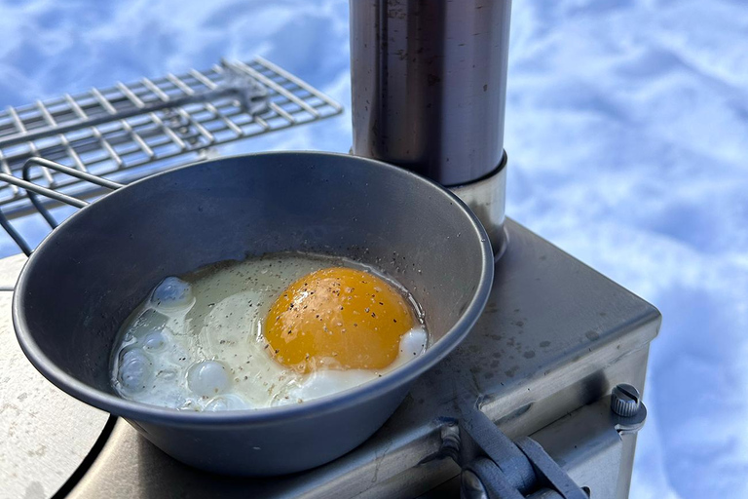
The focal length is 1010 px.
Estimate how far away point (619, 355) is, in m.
0.280
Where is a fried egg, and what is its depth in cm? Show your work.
Pixel: (264, 335)
Endpoints: (112, 359), (422, 315)
Apparent span = sqrt((422 - 112)^2 + (359 - 315)^2) = 313 px
Physical span ≈ 8.2 cm
Distance from the camera = focal length * physical span / apparent span = 1010 * 8.2 / 313 = 26.5 cm
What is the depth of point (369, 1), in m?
0.277
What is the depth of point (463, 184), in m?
0.295
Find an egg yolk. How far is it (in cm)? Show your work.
Pixel: (337, 322)
Endpoints: (265, 327), (413, 314)
Apparent span = sqrt((413 - 265)^2 + (327 - 314)^2) = 149 px
Physical span ≈ 3.9 cm
Distance from the camera = focal length * physical span / apparent span = 1010 * 3.9 / 149 = 26.4 cm
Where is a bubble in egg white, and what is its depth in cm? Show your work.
Pixel: (134, 369)
Endpoints: (134, 391), (135, 347)
Apparent span = sqrt((135 - 134)^2 + (391 - 347)^2) = 44 px
Physical span ≈ 1.1 cm
Distance from the camera = focal length * physical span / apparent span = 1010 * 1.1 / 44 = 25.2 cm
